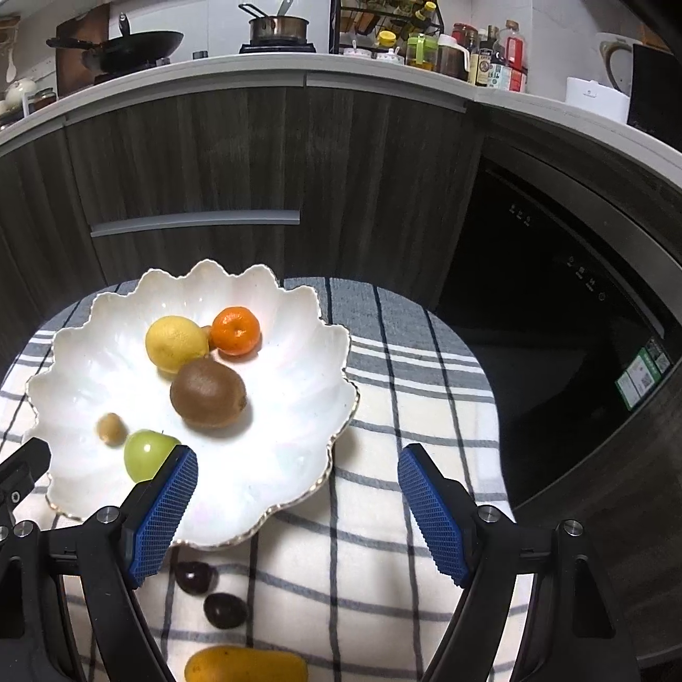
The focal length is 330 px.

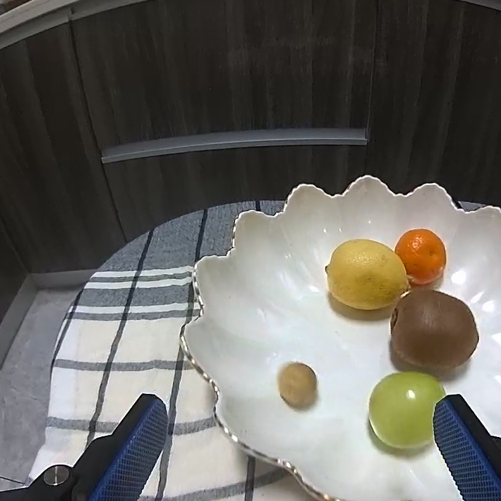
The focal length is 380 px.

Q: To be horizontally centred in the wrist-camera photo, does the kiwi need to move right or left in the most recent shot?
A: Left
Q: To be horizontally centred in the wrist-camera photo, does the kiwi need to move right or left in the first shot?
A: Right
